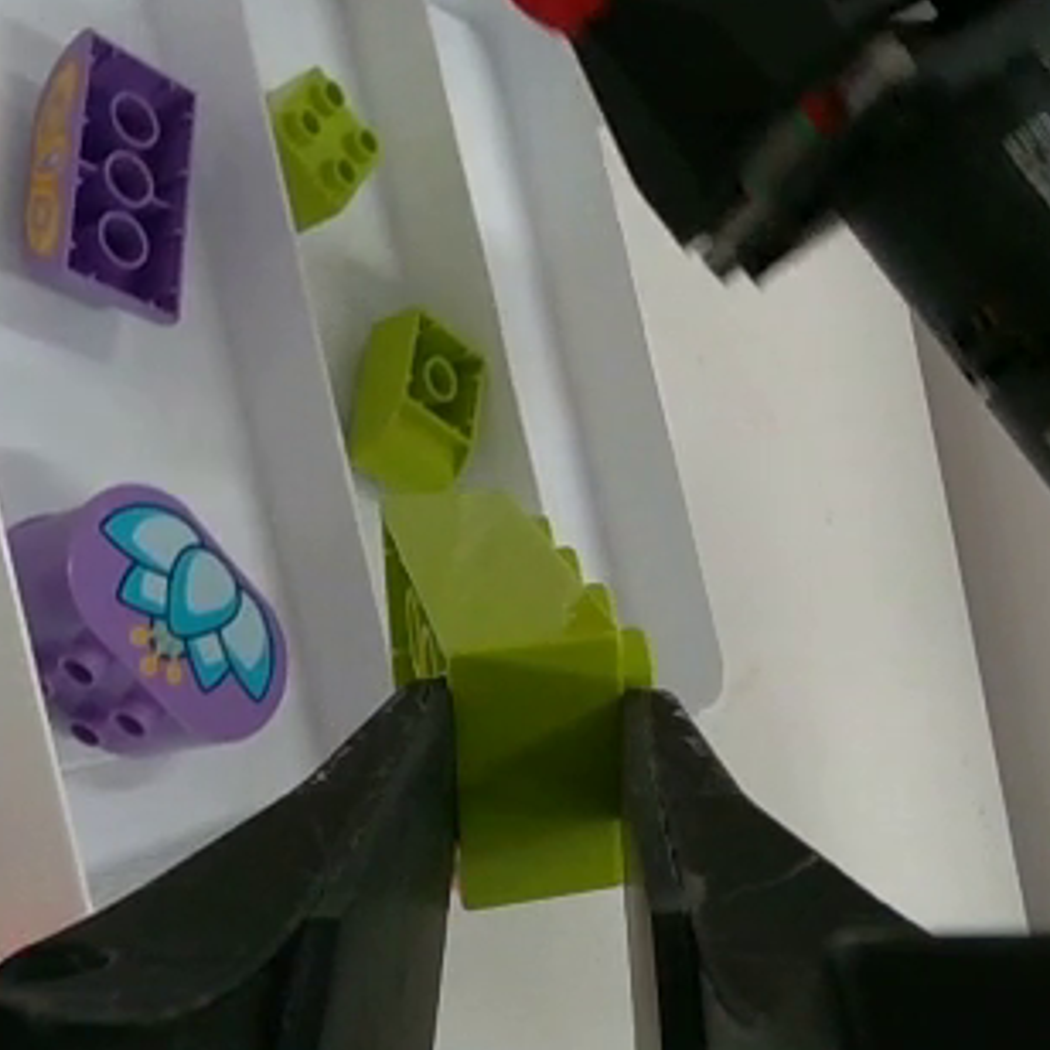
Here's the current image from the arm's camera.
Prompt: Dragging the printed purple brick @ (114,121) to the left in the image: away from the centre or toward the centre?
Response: away from the centre

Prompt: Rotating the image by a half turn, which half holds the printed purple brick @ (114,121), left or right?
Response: right

